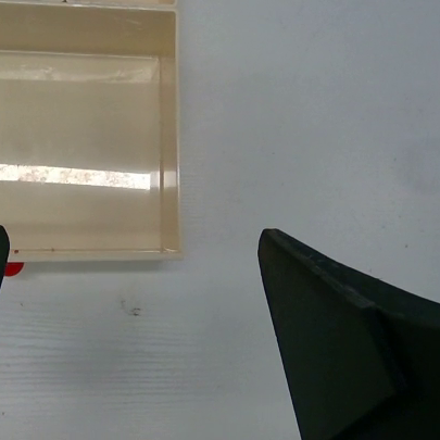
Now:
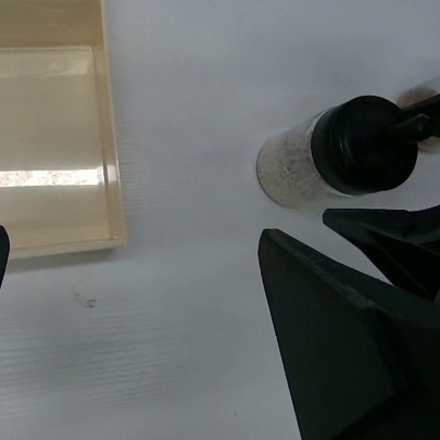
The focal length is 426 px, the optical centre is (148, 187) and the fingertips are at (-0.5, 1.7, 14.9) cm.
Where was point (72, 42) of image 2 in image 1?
[140, 52]
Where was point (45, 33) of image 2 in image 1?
[115, 41]
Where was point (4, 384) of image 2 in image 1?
[44, 381]
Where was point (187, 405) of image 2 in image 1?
[222, 426]
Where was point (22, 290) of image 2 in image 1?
[71, 291]
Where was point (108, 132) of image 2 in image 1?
[169, 142]
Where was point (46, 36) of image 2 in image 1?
[116, 44]
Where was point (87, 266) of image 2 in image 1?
[136, 274]
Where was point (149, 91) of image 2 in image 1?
[212, 105]
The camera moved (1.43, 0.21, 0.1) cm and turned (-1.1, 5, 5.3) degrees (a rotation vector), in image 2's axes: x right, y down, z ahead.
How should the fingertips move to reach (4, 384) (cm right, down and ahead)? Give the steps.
Same point in image 1: (44, 381)
Lens distortion: small, but there's too little parallax to triangulate reliably
Estimated depth ≈ 30.3 cm
Right of the camera = (x - centre x) * depth / focal length = (4 - 148) * 30.3 / 426 = -10.2 cm
Down from the camera = (y - centre y) * depth / focal length = (384 - 187) * 30.3 / 426 = 14.0 cm
Offset = (right, down, depth) - fingertips = (-10.2, 14.0, 30.3) - (-0.5, 1.7, 14.9) = (-9.7, 12.3, 15.4) cm
Between the fingers? no
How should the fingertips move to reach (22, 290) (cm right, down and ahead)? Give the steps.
Same point in image 1: (71, 291)
Lens distortion: small
With the camera's turn undone = (71, 291) rotated by (1.1, -5, -5.3) degrees = (42, 293)
Disparity in x = 42 - 22 = 20 px
Pixels from centre = 42 - 148 = -106 px
Depth = (focal length * move right - pixels from centre * move ahead) / disparity = (426 * 1.43 - (-106) * 0.1) / 20 = (609.18 - (-10.6)) / 20 = 619.78 / 20 = 31.0 cm
Right of the camera = (x - centre x) * depth / focal length = (22 - 148) * 31.0 / 426 = -9.2 cm
Down from the camera = (y - centre y) * depth / focal length = (290 - 187) * 31.0 / 426 = 7.5 cm
Offset = (right, down, depth) - fingertips = (-9.2, 7.5, 31.0) - (-0.5, 1.7, 14.9) = (-8.7, 5.8, 16.1) cm
Between the fingers? no
